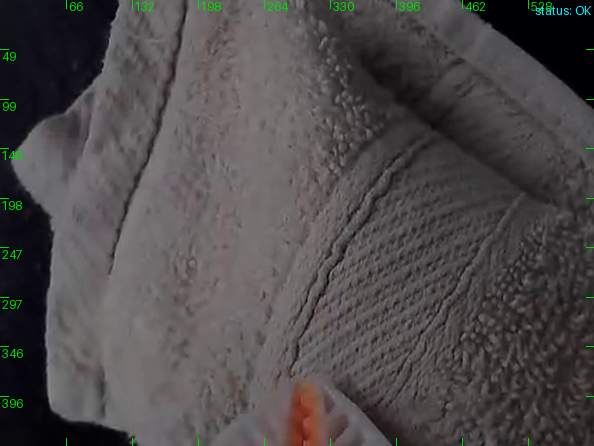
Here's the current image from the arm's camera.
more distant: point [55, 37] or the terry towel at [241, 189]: Point [55, 37]
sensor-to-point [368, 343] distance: 12.6 cm
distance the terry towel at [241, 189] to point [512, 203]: 5.0 cm
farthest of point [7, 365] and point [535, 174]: Point [7, 365]
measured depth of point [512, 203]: 13.0 cm
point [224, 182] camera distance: 14.9 cm
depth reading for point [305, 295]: 13.1 cm
